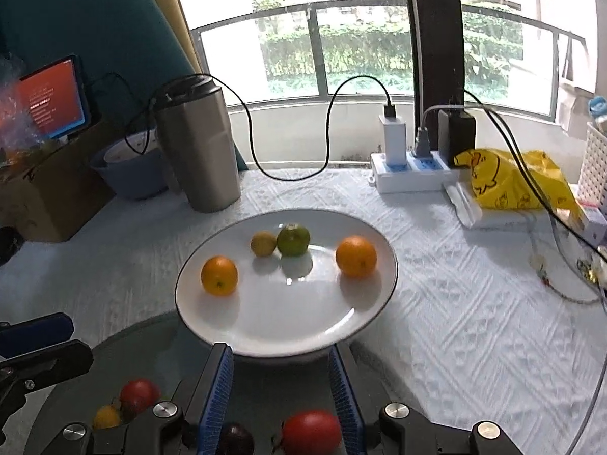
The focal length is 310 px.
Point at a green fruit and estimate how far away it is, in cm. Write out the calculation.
Location: (294, 237)
Opposite edges: (293, 223), (293, 256)
Apparent span = 256 - 223 = 33 px
True span ~ 3.0 cm
Distance = focal length * true span / apparent span = 310 * 3.0 / 33 = 28.2 cm
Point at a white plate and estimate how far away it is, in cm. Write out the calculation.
Location: (291, 306)
Opposite edges: (175, 294), (396, 272)
Apparent span = sqrt((396 - 175)**2 + (294 - 272)**2) = 222 px
True span ~ 17.4 cm
Distance = focal length * true span / apparent span = 310 * 17.4 / 222 = 24.3 cm
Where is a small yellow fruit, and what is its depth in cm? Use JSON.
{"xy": [263, 245], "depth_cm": 29.1}
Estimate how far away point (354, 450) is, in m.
0.073
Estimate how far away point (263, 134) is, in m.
1.899
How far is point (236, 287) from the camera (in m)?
0.274
